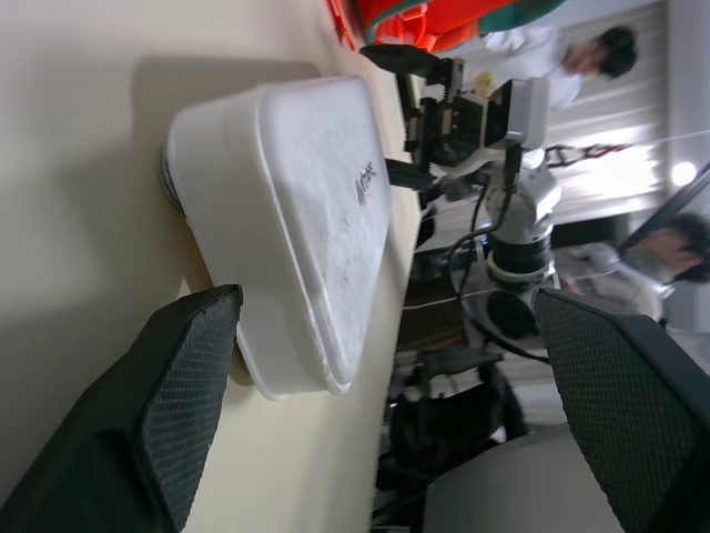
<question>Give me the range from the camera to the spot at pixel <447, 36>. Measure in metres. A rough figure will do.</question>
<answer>0.45</answer>
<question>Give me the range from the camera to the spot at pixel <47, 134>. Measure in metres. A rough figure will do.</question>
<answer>0.08</answer>
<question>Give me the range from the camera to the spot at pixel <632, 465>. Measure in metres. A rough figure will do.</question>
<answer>0.07</answer>
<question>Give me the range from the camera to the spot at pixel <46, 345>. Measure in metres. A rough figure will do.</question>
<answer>0.08</answer>
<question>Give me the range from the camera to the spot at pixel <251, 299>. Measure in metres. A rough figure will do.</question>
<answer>0.11</answer>
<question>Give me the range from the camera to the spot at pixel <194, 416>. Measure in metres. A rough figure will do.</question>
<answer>0.07</answer>
